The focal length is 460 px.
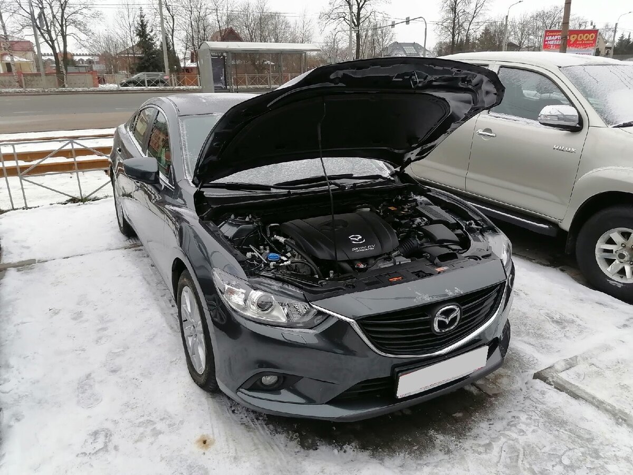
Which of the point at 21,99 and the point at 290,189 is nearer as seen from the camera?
the point at 290,189

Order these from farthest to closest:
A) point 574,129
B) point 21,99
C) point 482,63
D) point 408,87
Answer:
point 21,99 → point 482,63 → point 574,129 → point 408,87

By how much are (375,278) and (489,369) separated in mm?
801

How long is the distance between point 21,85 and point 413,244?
3494cm

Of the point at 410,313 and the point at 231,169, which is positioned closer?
the point at 410,313

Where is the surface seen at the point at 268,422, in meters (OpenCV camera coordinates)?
(-0.25, 0.97, 2.39)

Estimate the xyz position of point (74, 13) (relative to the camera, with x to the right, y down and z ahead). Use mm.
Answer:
(-21808, -20099, 40969)

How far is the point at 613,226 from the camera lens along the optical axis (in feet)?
11.8

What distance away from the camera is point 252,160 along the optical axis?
2.82 metres

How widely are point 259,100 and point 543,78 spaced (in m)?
3.23

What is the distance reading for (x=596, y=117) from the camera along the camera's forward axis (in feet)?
12.3

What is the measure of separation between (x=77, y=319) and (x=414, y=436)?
2.57 m

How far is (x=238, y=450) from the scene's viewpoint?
2209 mm

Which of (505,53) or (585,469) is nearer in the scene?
(585,469)

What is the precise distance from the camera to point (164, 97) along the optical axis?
3.88 meters

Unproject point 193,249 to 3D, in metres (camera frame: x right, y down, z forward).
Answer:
(-0.65, 0.07, 2.40)

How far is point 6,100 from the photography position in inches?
904

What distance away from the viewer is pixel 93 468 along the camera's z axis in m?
2.10

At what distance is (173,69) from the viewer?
41.0 metres

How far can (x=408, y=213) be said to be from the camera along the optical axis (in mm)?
3146

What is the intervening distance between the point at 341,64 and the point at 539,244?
12.2 feet

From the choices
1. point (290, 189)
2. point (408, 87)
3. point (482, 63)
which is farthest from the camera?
point (482, 63)

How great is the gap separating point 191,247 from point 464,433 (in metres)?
1.72
